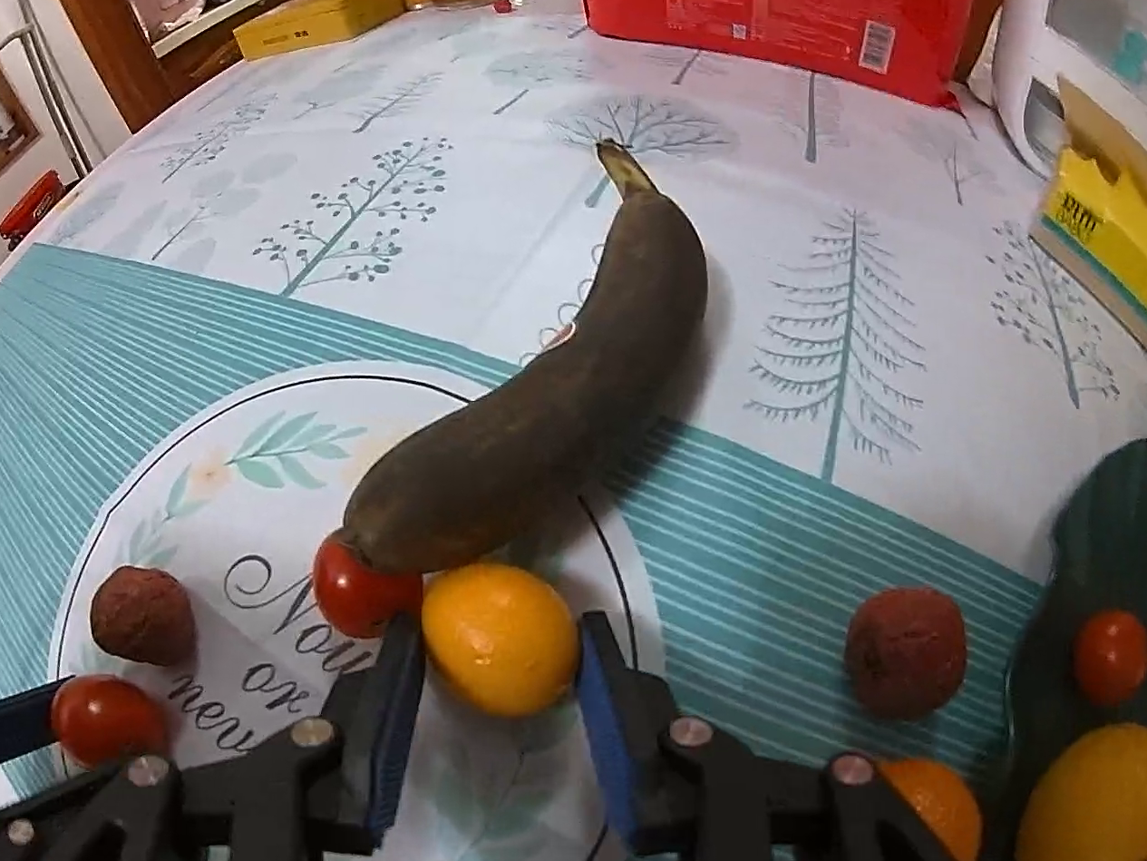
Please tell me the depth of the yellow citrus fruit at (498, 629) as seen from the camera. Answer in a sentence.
Measured from the camera, the yellow citrus fruit at (498, 629) is 4.1 in away.
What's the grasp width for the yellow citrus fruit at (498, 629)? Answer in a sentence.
The span of the yellow citrus fruit at (498, 629) from edge to edge is 1.2 in.
